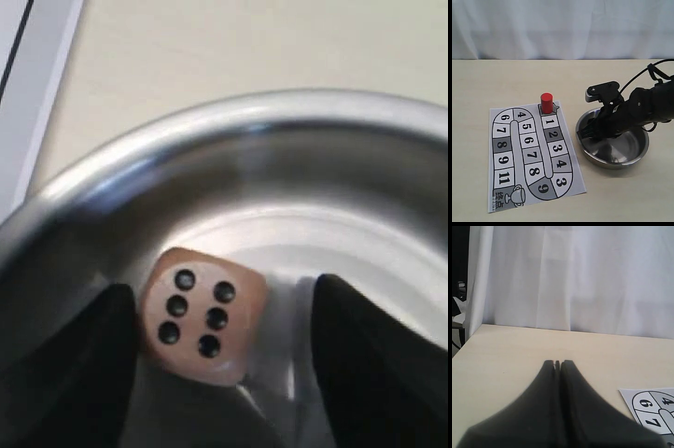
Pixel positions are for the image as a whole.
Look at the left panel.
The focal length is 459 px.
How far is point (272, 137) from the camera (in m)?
0.12
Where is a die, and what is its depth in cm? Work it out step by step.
Location: (202, 316)
Endpoints: (181, 376), (216, 257)
Span in the image = √((216 - 181)² + (376 - 257)²) = 124 px
Physical span ≈ 2.9 cm
Distance = focal length · physical span / span in the image = 459 · 2.9 / 124 = 10.7 cm
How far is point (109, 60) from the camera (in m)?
0.15
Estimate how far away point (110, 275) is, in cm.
13.0
